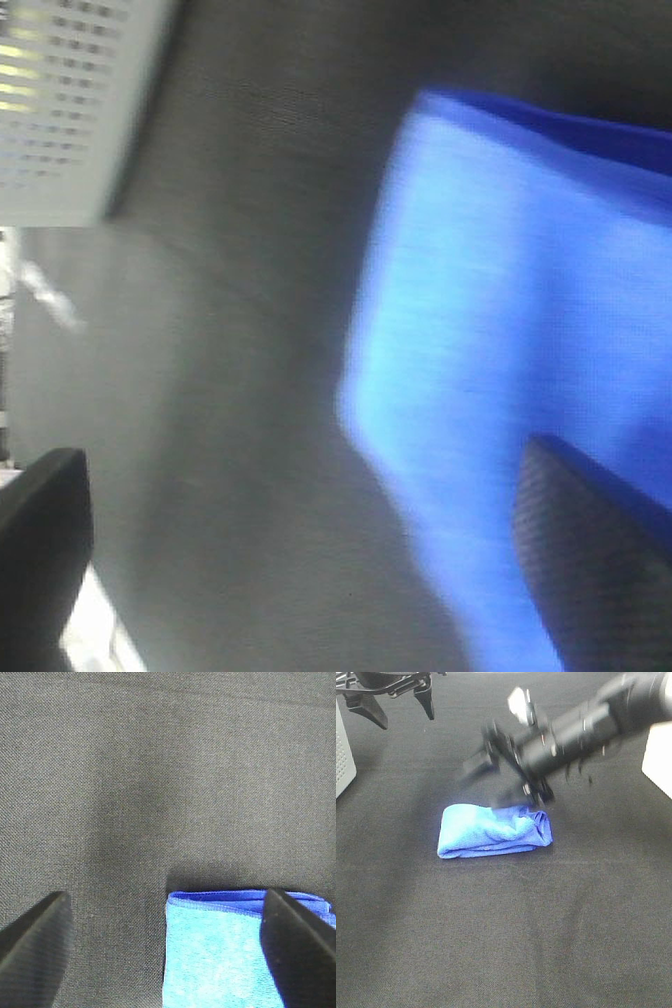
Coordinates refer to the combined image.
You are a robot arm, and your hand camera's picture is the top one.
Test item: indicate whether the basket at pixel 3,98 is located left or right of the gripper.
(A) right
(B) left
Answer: B
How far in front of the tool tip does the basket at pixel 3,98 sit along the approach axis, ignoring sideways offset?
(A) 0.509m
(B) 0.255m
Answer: B
